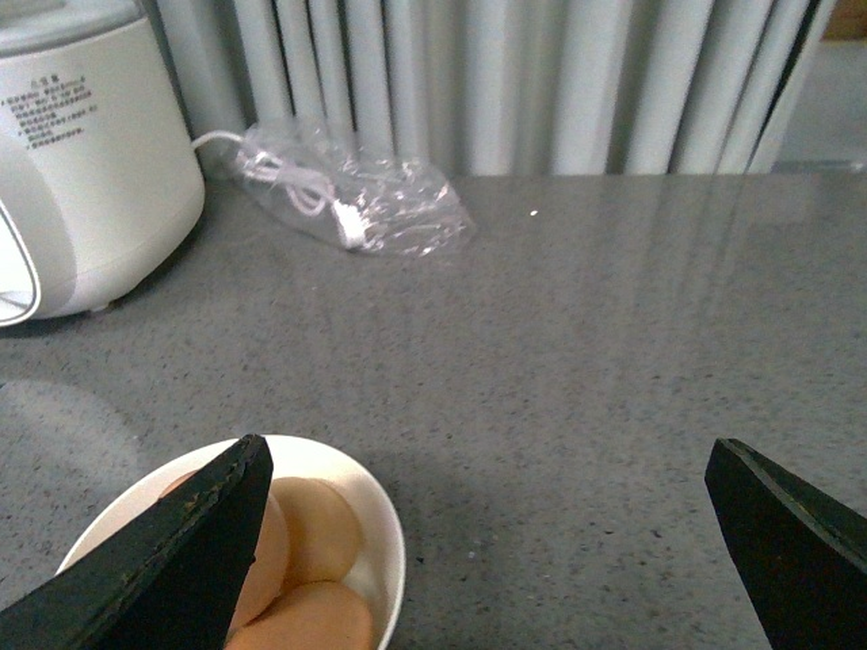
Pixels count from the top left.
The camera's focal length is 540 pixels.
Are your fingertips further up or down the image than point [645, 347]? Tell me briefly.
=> The fingertips are further down in the image.
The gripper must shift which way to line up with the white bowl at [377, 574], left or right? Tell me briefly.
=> Relative to the end effector, the white bowl at [377, 574] falls on the left.
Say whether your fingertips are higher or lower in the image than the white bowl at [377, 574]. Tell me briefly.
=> The fingertips are higher in the image.
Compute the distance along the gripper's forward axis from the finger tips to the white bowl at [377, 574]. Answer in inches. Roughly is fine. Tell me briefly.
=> To be level with the white bowl at [377, 574], the gripper must still advance 2 inches.
